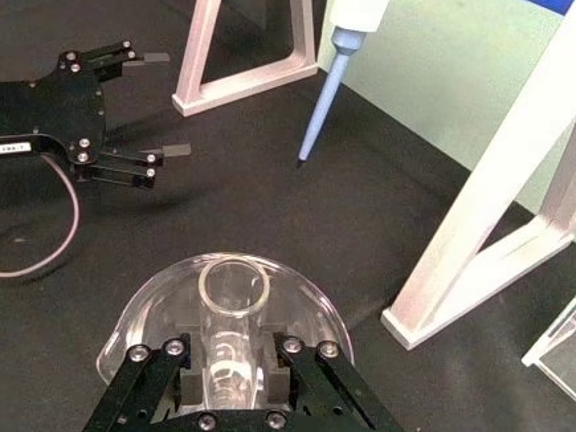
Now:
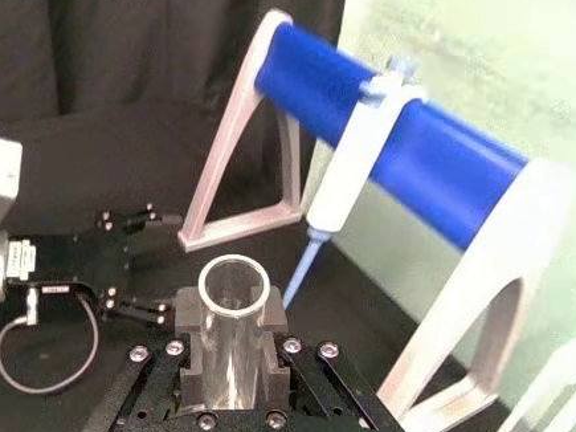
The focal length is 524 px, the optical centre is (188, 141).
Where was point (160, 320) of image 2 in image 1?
[151, 172]
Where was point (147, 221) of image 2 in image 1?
[125, 62]
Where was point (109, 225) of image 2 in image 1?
[75, 68]
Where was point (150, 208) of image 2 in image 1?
[127, 46]
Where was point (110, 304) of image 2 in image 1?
[83, 157]
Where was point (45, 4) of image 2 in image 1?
out of view
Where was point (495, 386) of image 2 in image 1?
[574, 223]
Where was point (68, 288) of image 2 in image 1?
[29, 144]
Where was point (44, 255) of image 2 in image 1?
out of view
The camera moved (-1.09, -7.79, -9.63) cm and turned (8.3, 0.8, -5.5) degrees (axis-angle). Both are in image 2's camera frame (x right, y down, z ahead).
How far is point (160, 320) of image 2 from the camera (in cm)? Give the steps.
Same point in image 1: (151, 172)
Lens distortion: small
With the camera's turn undone = (151, 172) rotated by (-8.3, -0.8, 5.5) degrees = (136, 245)
Shift in y = 245 − 320 = -75 px
Pixels from centre = 245 − 141 = 104 px
Depth = (focal length × move down − pixels from centre × move ahead) ÷ shift = (524 × (-7.79) − 104 × (-9.63)) ÷ (-75) = (-4081.96 − (-1001.52)) ÷ (-75) = -3080.44 ÷ (-75) = 41.1 cm
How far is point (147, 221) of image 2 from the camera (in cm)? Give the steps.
Same point in image 1: (125, 62)
Lens distortion: small
With the camera's turn undone = (125, 62) rotated by (-8.3, -0.8, 5.5) degrees = (123, 132)
Shift in y = 132 − 221 = -89 px
Pixels from centre = 132 − 141 = -9 px
Depth = (focal length × move down − pixels from centre × move ahead) ÷ shift = (524 × (-7.79) − (-9) × (-9.63)) ÷ (-89) = (-4081.96 − 86.67) ÷ (-89) = -4168.63 ÷ (-89) = 46.8 cm
